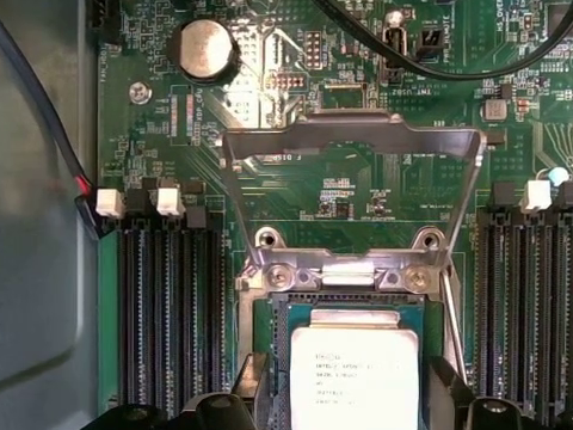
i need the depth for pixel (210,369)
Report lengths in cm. roughly 16.5 cm
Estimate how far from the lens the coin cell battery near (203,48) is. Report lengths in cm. roughly 16.6 cm
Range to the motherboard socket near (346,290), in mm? roughly 157 mm
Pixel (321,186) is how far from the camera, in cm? roughly 16.4 cm
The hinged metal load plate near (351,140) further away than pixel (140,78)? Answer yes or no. no
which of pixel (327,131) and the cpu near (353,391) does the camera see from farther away the cpu near (353,391)
